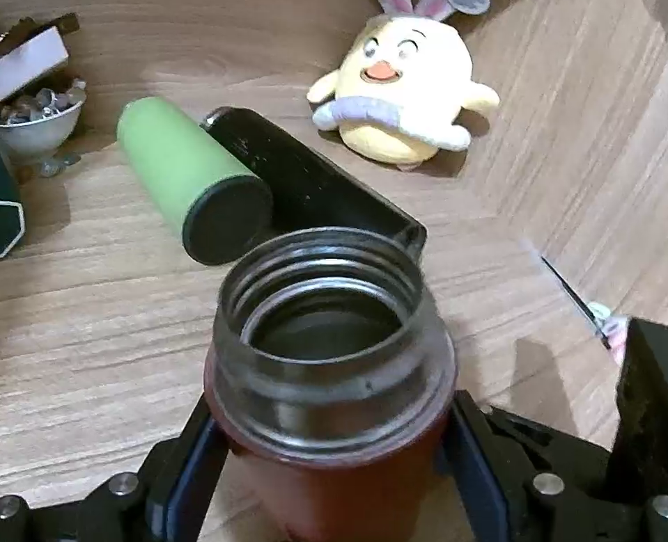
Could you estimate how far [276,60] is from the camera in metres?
0.464

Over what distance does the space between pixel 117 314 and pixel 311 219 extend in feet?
0.444

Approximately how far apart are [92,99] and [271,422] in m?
0.438

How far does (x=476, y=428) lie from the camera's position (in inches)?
3.72

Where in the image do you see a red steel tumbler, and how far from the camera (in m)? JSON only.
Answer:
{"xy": [338, 481], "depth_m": 0.085}

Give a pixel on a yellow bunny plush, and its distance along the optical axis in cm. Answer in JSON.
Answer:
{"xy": [407, 99], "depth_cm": 40.4}

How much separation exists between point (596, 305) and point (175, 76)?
504mm

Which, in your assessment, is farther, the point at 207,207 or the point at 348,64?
the point at 348,64

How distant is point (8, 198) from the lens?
0.672 ft

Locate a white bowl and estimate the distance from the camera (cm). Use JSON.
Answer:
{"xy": [29, 126], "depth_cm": 26.6}

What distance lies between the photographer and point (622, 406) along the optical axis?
130 millimetres

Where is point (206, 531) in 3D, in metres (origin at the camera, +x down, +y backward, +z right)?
(0.109, -0.149, -0.054)

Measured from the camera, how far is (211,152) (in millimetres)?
265

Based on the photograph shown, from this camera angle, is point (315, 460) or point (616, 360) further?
point (616, 360)

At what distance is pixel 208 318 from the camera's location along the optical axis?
244 millimetres

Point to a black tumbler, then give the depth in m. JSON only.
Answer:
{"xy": [308, 177], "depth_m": 0.285}

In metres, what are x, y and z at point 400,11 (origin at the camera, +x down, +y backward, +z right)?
(-0.307, -0.433, 0.076)

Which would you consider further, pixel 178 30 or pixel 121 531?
pixel 178 30

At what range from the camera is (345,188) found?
11.02 inches

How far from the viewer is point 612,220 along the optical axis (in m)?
0.352

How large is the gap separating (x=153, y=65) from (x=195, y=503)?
446 millimetres

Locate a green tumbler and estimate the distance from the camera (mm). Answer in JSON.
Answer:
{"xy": [191, 184], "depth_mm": 245}
